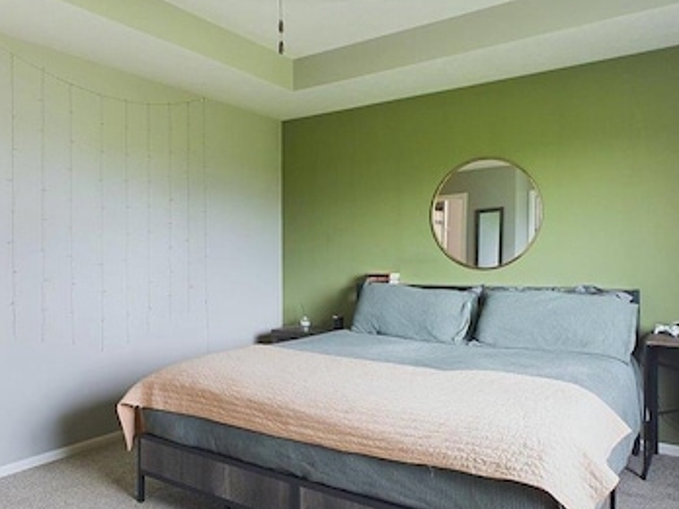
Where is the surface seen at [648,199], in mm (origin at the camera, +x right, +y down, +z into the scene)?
(1930, -341, 3659)

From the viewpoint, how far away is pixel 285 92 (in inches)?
172

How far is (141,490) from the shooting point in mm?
2811

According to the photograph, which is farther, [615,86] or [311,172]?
[311,172]

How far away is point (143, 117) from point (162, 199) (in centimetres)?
58

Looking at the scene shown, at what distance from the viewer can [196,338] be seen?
434 centimetres

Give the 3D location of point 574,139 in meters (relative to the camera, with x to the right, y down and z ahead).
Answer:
(1.56, -0.76, 3.87)

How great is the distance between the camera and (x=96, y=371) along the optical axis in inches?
144

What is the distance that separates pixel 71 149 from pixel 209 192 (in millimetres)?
1170

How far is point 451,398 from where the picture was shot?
2209mm

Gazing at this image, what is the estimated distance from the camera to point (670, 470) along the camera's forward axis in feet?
10.8

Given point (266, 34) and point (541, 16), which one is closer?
point (541, 16)

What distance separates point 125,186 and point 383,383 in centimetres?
234

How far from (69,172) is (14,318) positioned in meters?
0.93

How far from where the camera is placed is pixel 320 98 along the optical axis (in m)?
4.55

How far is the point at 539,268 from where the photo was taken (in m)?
4.01

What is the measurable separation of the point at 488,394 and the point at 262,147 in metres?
3.41

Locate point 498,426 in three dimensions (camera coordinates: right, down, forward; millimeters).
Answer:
(525, 570, 1919)

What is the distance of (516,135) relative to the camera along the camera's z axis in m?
4.08

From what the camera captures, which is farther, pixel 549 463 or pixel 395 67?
pixel 395 67

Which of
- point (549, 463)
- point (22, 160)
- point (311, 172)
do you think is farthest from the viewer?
point (311, 172)

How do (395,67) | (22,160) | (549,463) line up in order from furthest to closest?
(395,67)
(22,160)
(549,463)

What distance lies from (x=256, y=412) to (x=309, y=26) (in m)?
2.48
